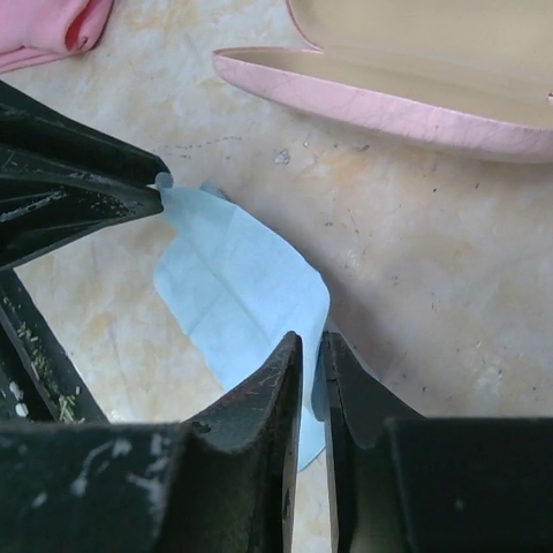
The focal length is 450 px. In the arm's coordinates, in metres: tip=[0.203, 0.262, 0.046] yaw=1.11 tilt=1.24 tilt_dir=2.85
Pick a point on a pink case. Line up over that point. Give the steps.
Pink case: pixel (472, 77)
Going straight down, the gripper lands at: (357, 357)
Gap right in the image ≈ 0.058 m
Gap up in the image ≈ 0.110 m
Image right, in the arm's axes = (cos(yaw), sin(yaw)) = (cos(1.11), sin(1.11)) = (0.445, 0.896)
Image up, in the arm's axes = (-sin(yaw), cos(yaw)) = (-0.896, 0.445)
Move = gap right · image right + gap up · image up = 0.058 · (0.445, 0.896) + 0.110 · (-0.896, 0.445) = (-0.073, 0.101) m
Goal = tip + move = (0.203, 0.262) + (-0.073, 0.101) = (0.130, 0.363) m
Length of the move = √((-0.073)² + 0.101²) = 0.125 m
Already lined up (within 0.02 m)? 0.125 ≥ 0.02, so no
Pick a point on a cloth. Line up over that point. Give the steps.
Cloth: pixel (237, 287)
Going straight down, the gripper lands at: (357, 357)
Gap right in the image ≈ -0.053 m
Gap up in the image ≈ 0.034 m
Image right, in the arm's axes = (cos(yaw), sin(yaw)) = (cos(1.11), sin(1.11)) = (0.445, 0.896)
Image up, in the arm's axes = (-sin(yaw), cos(yaw)) = (-0.896, 0.445)
Move = gap right · image right + gap up · image up = -0.053 · (0.445, 0.896) + 0.034 · (-0.896, 0.445) = (-0.054, -0.032) m
Goal = tip + move = (0.203, 0.262) + (-0.054, -0.032) = (0.149, 0.230) m
Length of the move = √((-0.054)² + (-0.032)²) = 0.063 m
Already lined up (within 0.02 m)? 0.063 ≥ 0.02, so no
